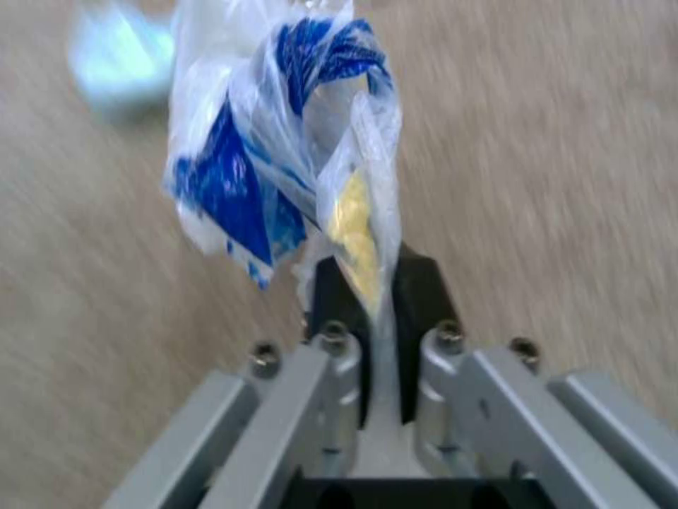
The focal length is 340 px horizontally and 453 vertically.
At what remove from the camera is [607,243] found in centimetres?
16.9

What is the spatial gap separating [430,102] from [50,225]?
9.68 inches

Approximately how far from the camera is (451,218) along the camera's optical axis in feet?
0.585

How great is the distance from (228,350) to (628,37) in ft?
0.980

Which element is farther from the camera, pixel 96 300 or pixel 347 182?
pixel 96 300

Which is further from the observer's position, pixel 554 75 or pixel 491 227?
pixel 554 75

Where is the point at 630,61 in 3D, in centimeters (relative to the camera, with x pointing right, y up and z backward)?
(18.9, 9.3, -22.3)

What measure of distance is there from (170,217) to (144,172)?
44mm

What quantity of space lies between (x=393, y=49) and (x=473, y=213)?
5.25 inches

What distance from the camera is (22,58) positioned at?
0.320m

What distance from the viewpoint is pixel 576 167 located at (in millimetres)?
185

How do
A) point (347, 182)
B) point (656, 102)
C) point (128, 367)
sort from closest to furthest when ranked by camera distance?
point (347, 182), point (128, 367), point (656, 102)

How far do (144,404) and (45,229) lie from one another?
5.03 inches

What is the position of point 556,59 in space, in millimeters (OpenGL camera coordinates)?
(147, 98, -233)

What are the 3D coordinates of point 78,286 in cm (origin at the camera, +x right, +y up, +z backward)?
(-14.3, -1.5, -18.5)

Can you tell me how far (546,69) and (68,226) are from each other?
1.033 feet

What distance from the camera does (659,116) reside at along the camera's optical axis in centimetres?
19.7

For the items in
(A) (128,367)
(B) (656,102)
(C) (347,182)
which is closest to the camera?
(C) (347,182)

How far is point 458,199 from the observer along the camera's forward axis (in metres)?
0.183

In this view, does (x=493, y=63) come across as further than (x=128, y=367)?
Yes

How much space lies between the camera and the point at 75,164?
0.237 m

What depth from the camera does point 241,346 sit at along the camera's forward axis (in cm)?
15.9

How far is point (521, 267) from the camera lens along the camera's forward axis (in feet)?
0.533
